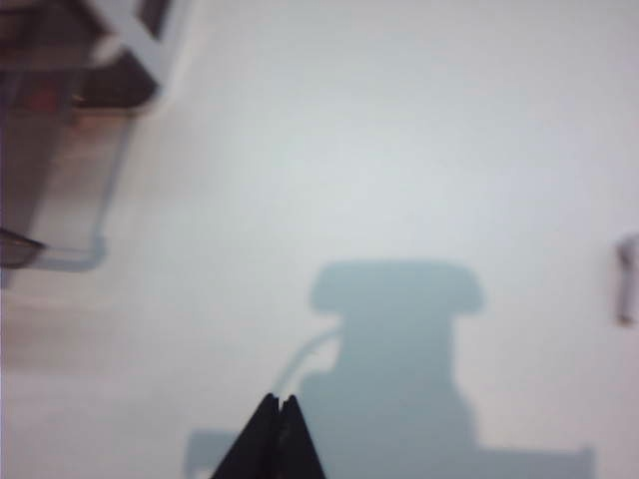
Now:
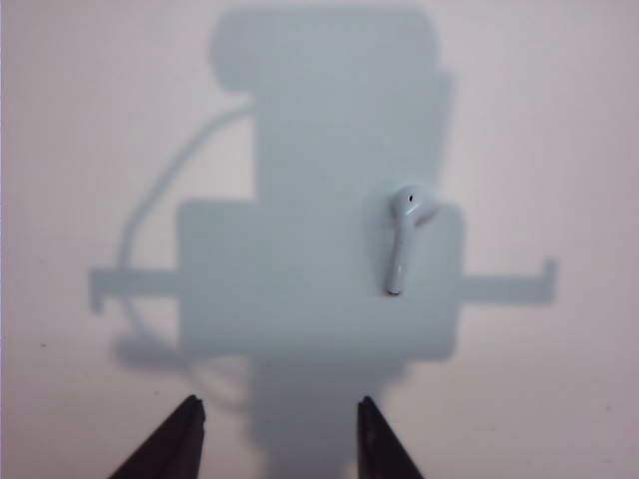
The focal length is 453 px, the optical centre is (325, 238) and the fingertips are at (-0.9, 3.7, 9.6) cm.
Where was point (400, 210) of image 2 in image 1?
[634, 256]
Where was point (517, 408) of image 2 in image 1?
out of view
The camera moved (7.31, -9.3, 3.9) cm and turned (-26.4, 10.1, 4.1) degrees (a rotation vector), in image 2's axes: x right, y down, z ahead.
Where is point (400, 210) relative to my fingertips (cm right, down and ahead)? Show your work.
Match in image 1: (634, 256)
Lens distortion: small
Corrected for the turn = (634, 256) rotated by (26.4, -10.1, -4.1) degrees = (544, 24)
Shift in y = 24 - 210 = -186 px
Pixels from centre = 24 - 238 = -214 px
Depth = (focal length × move down - pixels from centre × move ahead) / shift = (453 × (-9.3) - (-214) × 3.9) / (-186) = (-4212.9 - (-834.6)) / (-186) = -3378.3 / (-186) = 18.2 cm
Right of the camera = (x - centre x) × depth / focal length = (400 - 325) × 18.2 / 453 = 3.0 cm
Down from the camera = (y - centre y) × depth / focal length = (210 - 238) × 18.2 / 453 = -1.1 cm
From the fingertips = (right, down, depth) - fingertips = (3.0, -1.1, 18.2) - (-0.9, 3.7, 9.6) = (3.9, -4.8, 8.6) cm
Between the fingers? no
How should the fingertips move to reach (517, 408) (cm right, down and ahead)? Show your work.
Match in image 1: out of view, so can't triangulate
Estimated depth ≈ 19.3 cm
Right of the camera = (x - centre x) × depth / focal length = (517 - 325) × 19.3 / 453 = 8.2 cm
Down from the camera = (y - centre y) × depth / focal length = (408 - 238) × 19.3 / 453 = 7.2 cm
From the fingertips = (right, down, depth) - fingertips = (8.2, 7.2, 19.3) - (-0.9, 3.7, 9.6) = (9.1, 3.5, 9.7) cm
Between the fingers? no
